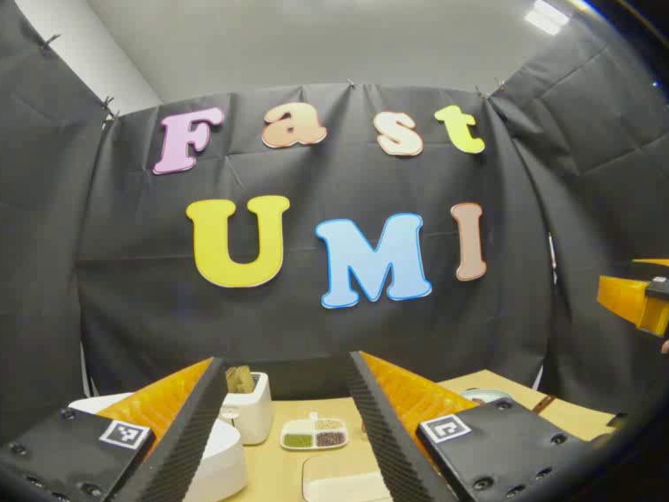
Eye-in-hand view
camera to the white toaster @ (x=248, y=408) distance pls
Around 0.525 m.
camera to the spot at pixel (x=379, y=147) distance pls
Around 0.965 m.
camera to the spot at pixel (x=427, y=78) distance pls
Around 2.043 m.
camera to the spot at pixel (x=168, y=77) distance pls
Around 1.996 m.
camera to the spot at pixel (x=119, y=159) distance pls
Around 0.935 m.
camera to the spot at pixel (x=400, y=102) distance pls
Around 1.014 m.
